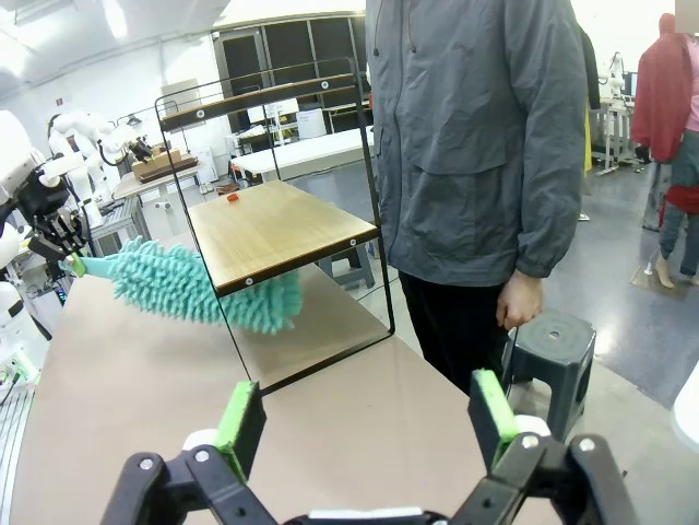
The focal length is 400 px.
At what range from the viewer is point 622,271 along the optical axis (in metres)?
1.775

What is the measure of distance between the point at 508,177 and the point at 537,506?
437 mm

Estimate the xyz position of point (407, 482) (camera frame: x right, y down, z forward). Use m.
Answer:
(0.055, 0.199, 0.334)

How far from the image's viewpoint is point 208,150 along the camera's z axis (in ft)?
17.927

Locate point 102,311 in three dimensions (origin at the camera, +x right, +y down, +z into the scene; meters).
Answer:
(-0.553, 0.086, 0.756)

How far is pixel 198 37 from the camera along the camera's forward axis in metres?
5.052

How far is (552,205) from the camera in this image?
1.550ft

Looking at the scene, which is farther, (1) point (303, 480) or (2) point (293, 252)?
(2) point (293, 252)

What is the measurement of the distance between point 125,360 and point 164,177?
1837 millimetres

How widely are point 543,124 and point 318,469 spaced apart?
0.493m

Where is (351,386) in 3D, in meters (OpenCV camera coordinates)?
(0.002, 0.139, 0.465)

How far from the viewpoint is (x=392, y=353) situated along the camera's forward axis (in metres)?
0.506

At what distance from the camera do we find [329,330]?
1.884ft

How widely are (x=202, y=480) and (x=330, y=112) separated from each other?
21.765 ft

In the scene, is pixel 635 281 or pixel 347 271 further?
pixel 347 271

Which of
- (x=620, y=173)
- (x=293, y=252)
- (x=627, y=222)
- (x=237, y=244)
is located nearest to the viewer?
(x=293, y=252)

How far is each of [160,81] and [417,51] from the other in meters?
5.909

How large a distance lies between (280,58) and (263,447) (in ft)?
22.068

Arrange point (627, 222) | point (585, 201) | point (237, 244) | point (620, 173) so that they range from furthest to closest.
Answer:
point (620, 173) > point (585, 201) > point (627, 222) > point (237, 244)

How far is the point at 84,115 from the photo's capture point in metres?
1.888

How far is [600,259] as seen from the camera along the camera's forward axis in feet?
6.288

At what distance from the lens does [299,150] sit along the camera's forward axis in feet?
6.914

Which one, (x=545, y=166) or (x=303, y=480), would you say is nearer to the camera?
(x=303, y=480)
